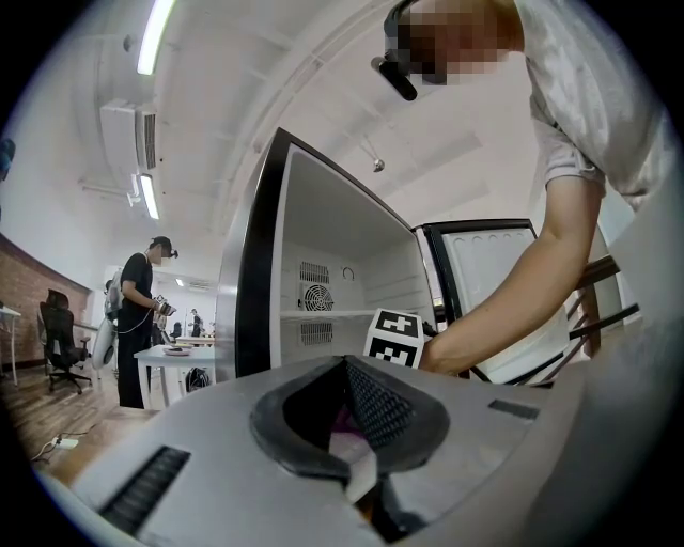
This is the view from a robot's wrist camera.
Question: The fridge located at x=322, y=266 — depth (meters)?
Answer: 0.43 meters

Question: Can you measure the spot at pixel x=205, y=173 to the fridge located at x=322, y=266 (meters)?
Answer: 3.36 meters

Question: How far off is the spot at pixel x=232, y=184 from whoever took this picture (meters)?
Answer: 2.44 meters

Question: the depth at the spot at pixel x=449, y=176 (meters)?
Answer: 2.69 meters

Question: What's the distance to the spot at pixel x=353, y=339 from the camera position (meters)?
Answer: 0.43 meters

